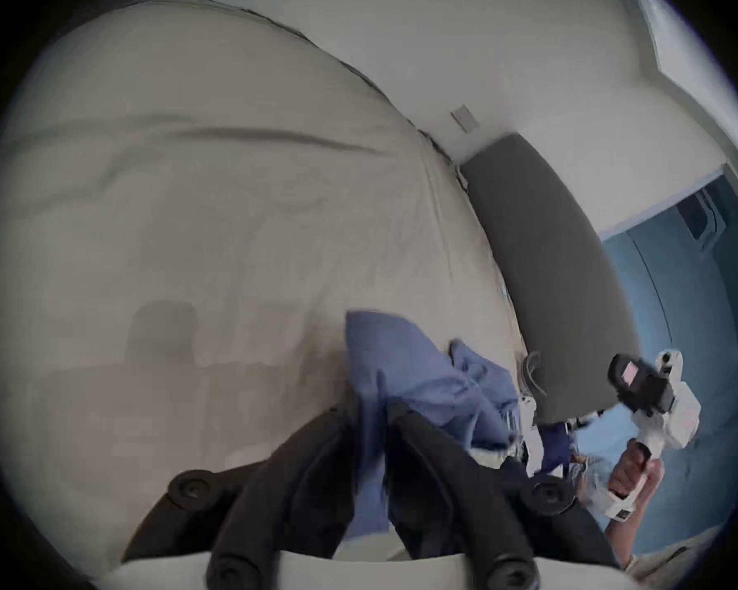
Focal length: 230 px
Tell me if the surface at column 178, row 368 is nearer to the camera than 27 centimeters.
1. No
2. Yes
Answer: 2
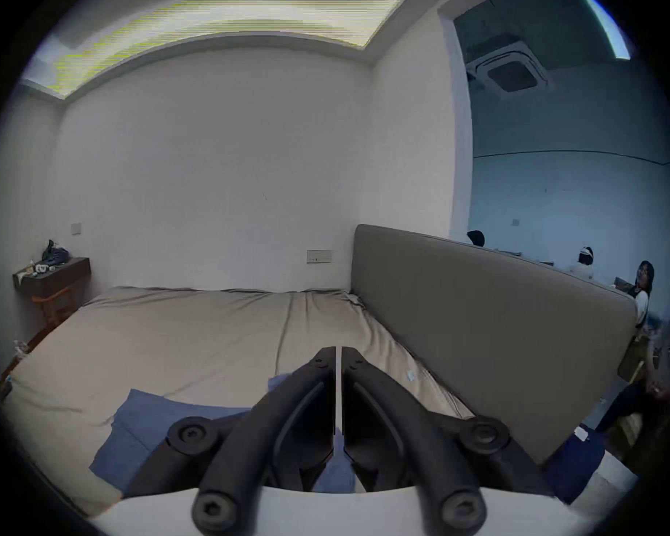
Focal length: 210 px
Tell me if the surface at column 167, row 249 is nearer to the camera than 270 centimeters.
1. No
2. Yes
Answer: 2
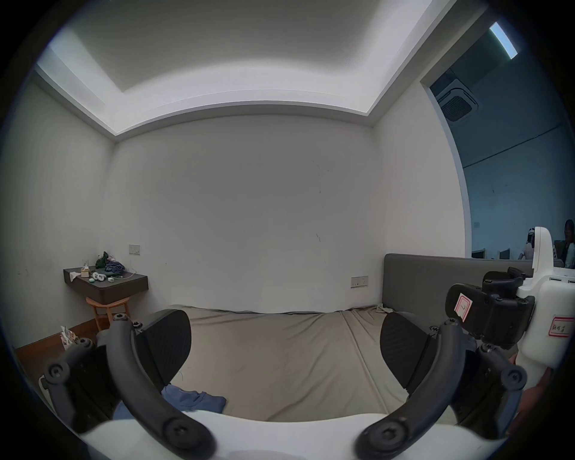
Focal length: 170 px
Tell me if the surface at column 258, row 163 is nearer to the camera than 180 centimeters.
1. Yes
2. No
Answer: 1
